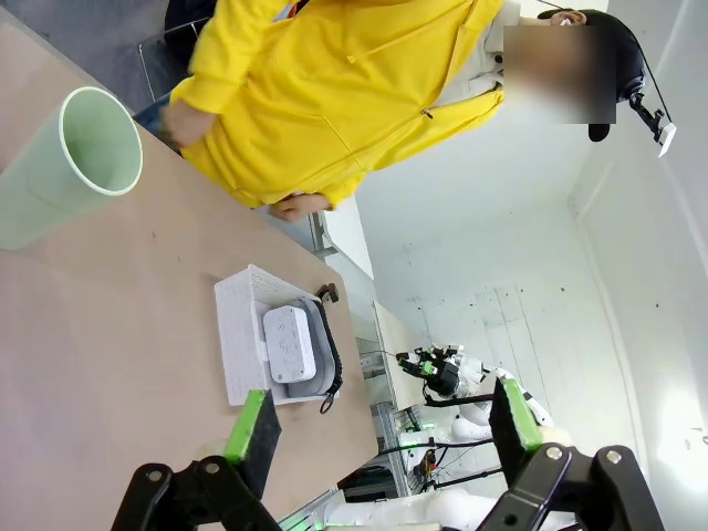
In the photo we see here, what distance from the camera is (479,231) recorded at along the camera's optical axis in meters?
3.895

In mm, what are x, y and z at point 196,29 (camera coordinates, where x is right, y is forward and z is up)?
(-1167, 2244, 1803)

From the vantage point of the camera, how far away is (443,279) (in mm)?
3873

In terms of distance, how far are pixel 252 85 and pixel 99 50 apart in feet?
5.575

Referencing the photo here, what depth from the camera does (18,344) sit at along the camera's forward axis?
0.260 meters

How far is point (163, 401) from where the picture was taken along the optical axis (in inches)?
16.83

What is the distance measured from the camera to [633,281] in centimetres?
271.3

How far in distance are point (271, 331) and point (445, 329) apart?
3.180 meters

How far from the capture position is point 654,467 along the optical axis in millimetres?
2563

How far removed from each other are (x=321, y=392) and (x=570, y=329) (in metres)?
3.331

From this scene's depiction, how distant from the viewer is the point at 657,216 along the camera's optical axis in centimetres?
217.0

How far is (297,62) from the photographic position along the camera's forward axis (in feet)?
2.010

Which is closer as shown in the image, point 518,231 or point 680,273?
point 680,273

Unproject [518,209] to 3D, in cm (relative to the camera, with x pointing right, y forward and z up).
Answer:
(155.2, 371.6, 75.2)

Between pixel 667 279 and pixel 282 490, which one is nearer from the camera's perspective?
pixel 282 490

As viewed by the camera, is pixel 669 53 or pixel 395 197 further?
pixel 395 197

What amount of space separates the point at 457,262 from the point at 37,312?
3.807 metres

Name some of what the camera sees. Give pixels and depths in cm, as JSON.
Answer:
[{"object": "cup", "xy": [62, 166], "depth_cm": 20.1}]
